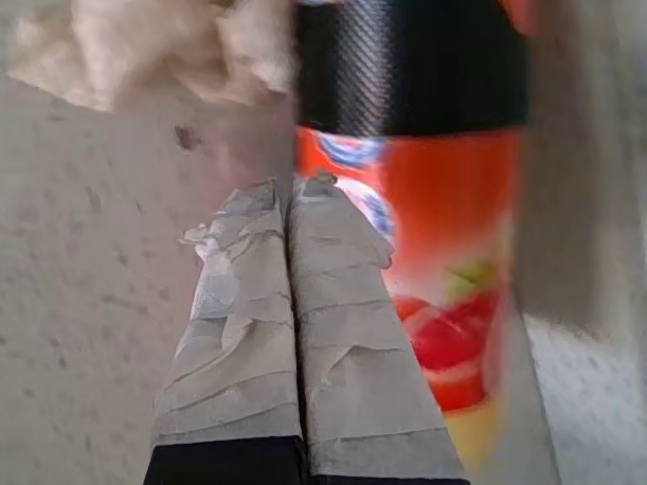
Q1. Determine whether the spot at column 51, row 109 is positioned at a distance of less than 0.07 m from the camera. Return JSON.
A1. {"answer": false}

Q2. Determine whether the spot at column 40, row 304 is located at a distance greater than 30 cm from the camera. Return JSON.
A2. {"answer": false}

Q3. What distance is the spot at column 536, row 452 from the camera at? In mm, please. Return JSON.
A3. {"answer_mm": 304}

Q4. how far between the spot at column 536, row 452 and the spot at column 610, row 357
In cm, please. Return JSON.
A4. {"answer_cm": 6.6}

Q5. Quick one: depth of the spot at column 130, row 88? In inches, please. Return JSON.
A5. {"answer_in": 5.9}

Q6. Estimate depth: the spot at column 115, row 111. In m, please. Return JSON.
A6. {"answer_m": 0.158}

